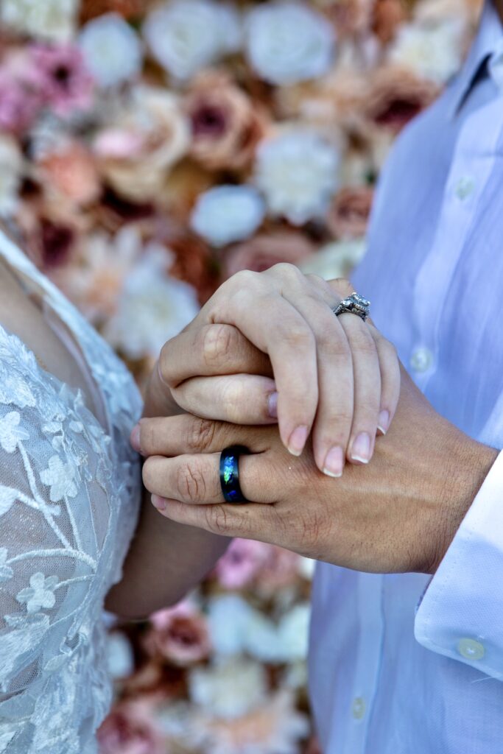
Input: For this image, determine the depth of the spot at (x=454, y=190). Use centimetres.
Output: About 58.3 cm from the camera.
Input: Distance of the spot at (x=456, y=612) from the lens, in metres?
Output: I'd say 0.455 m.
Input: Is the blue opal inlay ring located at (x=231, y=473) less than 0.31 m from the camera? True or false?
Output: False
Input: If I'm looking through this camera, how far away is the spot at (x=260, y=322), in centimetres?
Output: Its depth is about 42.6 cm.
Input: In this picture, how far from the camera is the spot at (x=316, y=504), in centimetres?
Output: Somewhere near 44.0 cm.
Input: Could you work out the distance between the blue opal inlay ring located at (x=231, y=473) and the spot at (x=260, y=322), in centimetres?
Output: roughly 6.1 cm
